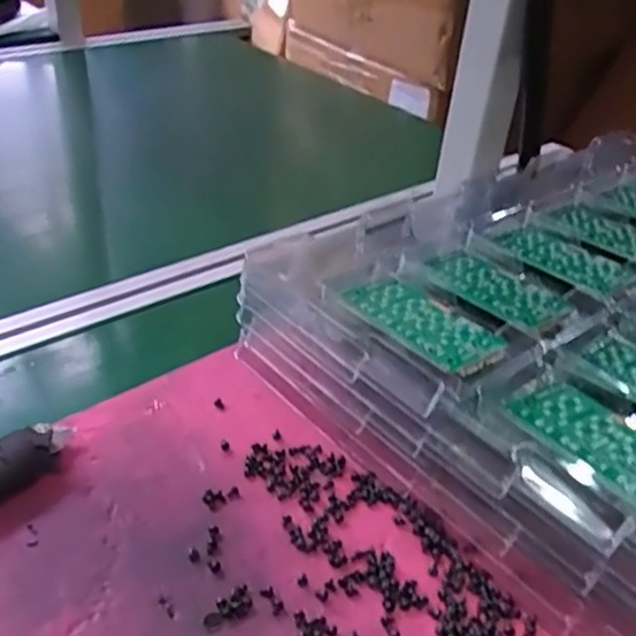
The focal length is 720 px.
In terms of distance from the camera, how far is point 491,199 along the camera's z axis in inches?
23.77

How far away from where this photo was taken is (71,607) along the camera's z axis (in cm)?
32.0

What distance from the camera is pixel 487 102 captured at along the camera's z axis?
2.032 feet

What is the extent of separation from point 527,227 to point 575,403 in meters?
0.209

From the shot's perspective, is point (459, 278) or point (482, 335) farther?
point (459, 278)

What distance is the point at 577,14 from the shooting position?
5.361 feet

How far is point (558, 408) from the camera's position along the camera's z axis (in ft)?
1.205

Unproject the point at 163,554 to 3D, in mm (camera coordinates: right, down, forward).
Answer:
(-75, 115, 346)

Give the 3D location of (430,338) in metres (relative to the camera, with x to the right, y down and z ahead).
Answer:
(0.062, 0.011, 0.396)

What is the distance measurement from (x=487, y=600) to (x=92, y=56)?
1044 mm

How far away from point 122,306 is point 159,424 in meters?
0.143

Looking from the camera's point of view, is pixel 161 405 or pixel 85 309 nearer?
pixel 161 405

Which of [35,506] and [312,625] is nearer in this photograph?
[312,625]

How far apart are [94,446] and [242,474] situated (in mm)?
85

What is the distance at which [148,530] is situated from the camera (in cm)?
35.8

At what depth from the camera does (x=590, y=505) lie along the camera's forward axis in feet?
1.039

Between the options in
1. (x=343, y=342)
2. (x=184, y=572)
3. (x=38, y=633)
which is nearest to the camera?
(x=38, y=633)

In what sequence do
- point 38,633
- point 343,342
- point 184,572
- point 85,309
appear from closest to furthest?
point 38,633 → point 184,572 → point 343,342 → point 85,309

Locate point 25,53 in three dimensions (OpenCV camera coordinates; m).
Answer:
(-0.437, -0.395, 1.063)

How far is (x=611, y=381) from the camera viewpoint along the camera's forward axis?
39.0 centimetres

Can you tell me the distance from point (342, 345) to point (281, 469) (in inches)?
3.03

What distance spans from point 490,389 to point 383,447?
6.7 centimetres

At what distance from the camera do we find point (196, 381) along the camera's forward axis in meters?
0.454
